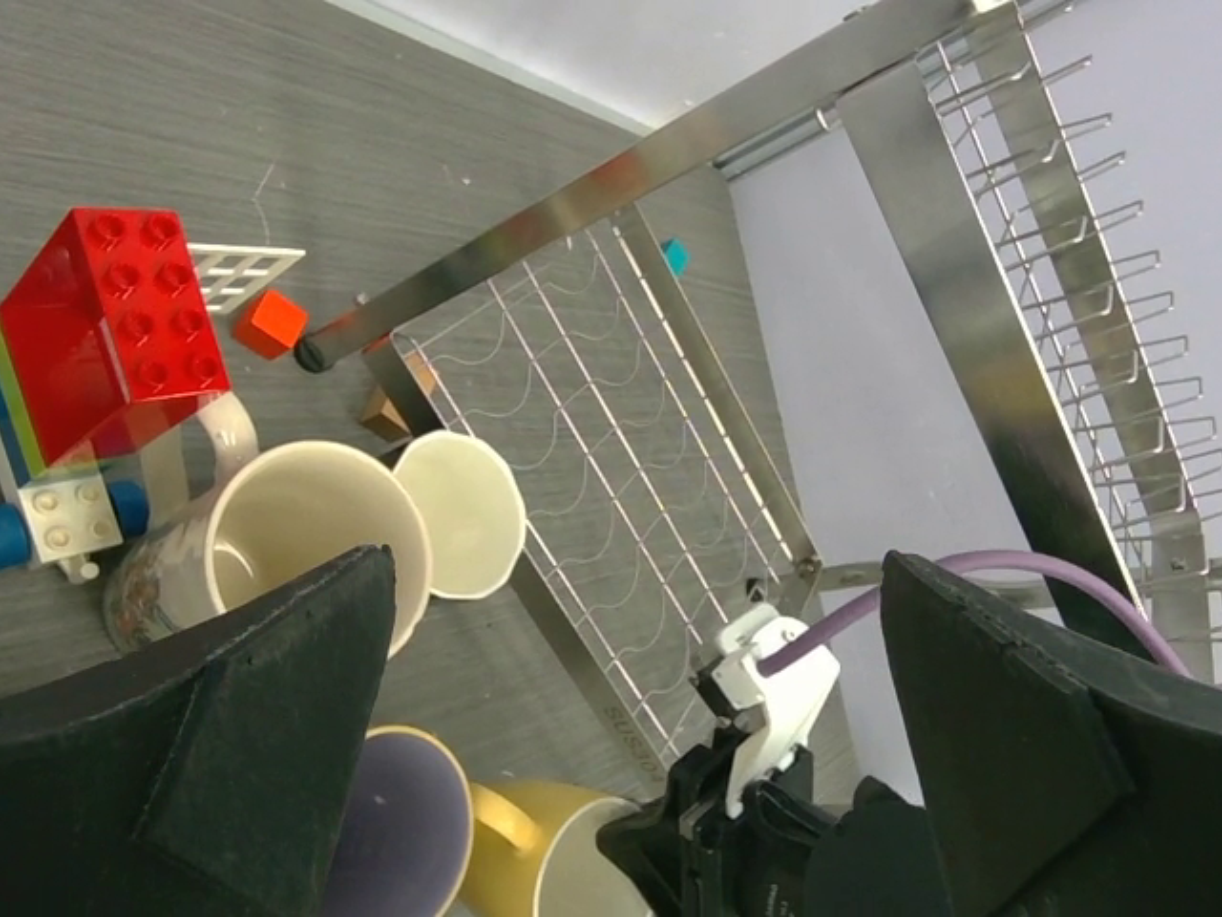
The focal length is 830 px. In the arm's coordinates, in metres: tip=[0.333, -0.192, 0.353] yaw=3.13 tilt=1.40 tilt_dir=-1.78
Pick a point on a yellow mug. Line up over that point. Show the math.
Yellow mug: pixel (539, 816)
Where the gripper would land: (47, 725)
Offset right in the picture ≈ 0.184 m
Offset up in the picture ≈ -0.032 m
Picture right, in the arm's axes = (cos(yaw), sin(yaw)) = (cos(3.13), sin(3.13)) = (-1.000, 0.012)
Picture up, in the arm's axes = (-sin(yaw), cos(yaw)) = (-0.012, -1.000)
Move = offset right × picture right + offset up × picture up = 0.184 × (-1.000, 0.012) + (-0.032) × (-0.012, -1.000) = (-0.184, 0.034) m
Goal = tip + move = (0.333, -0.192) + (-0.184, 0.034) = (0.149, -0.158) m
Distance to move = √((-0.184)² + 0.034²) = 0.187 m
Lined up before moving (within 0.02 m)? 0.187 ≥ 0.02, so no
